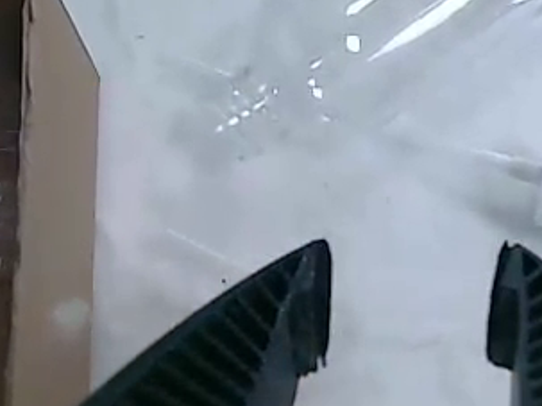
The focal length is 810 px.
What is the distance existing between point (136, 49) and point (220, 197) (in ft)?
0.178

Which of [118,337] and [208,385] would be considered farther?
[118,337]

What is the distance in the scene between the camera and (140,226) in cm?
21.4

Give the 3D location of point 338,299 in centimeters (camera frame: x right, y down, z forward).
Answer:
(1.7, 2.4, 20.0)

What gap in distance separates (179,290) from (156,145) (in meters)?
0.042

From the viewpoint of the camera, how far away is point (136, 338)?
202mm

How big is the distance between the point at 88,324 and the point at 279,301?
0.275 ft

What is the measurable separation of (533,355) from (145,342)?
0.115m

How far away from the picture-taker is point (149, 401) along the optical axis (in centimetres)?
10.1

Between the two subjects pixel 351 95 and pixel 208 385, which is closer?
pixel 208 385

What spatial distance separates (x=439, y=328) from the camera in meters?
0.194

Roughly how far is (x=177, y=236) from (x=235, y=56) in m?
0.055

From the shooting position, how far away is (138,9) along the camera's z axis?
0.242 m

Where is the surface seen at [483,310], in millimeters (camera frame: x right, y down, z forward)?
(51, 26, 194)

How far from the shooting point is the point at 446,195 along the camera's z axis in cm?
20.6

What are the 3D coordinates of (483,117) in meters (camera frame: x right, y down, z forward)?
(0.057, -0.023, 0.213)

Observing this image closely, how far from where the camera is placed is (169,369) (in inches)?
4.18

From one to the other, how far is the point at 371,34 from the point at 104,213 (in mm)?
87

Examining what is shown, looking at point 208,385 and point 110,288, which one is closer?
point 208,385

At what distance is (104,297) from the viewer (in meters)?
0.207

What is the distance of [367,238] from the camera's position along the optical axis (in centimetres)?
20.5
